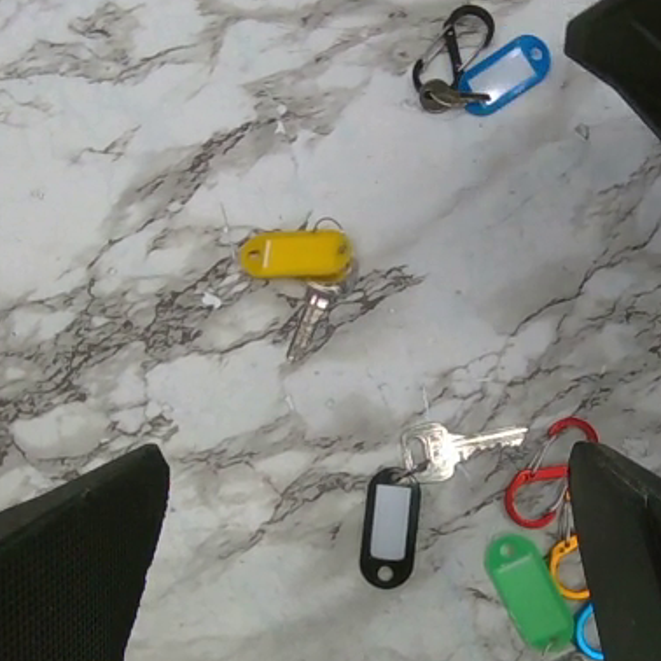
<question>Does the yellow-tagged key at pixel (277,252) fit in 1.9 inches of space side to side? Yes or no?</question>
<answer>yes</answer>
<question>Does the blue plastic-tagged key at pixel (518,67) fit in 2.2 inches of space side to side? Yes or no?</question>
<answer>yes</answer>
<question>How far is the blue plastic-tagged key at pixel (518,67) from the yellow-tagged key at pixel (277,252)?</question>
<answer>roughly 5.7 inches</answer>
